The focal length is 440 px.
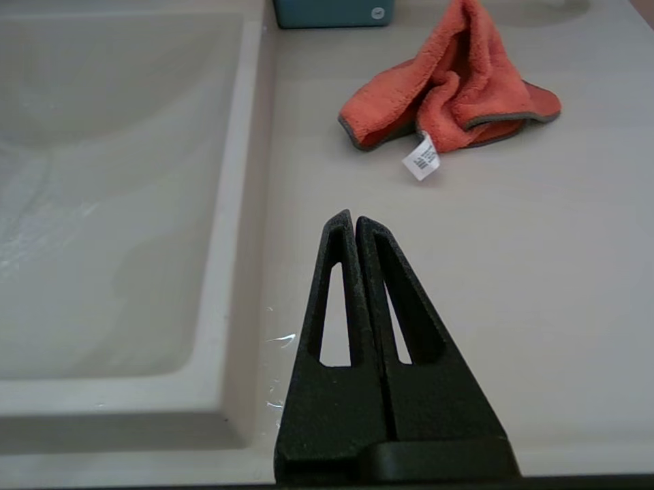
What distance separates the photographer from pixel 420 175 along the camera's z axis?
30.2cm

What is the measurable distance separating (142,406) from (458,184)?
0.773 ft

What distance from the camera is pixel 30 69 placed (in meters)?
0.373

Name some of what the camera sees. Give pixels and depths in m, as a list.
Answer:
- orange-red towel [449,102]: 0.313 m
- off-white counter [569,286]: 0.258 m
- sink basin [93,205]: 0.372 m

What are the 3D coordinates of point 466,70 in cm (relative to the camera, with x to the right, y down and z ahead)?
(9.7, -12.2, 30.6)

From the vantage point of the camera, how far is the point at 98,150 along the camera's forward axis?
402 mm

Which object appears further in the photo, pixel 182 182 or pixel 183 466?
pixel 182 182

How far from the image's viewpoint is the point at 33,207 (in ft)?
1.268

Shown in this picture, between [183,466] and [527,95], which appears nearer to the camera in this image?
[183,466]

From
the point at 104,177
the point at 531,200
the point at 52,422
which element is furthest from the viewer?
the point at 104,177

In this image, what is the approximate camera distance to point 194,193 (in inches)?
13.25

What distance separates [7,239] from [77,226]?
0.064 metres

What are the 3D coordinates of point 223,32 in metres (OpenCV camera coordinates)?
(-0.082, -0.167, 0.344)

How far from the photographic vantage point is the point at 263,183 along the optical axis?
11.83 inches

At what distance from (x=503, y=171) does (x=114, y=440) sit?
0.285 m

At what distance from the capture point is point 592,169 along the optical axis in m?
0.306

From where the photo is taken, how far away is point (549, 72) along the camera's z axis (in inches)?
14.19

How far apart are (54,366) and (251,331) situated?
6.28 inches
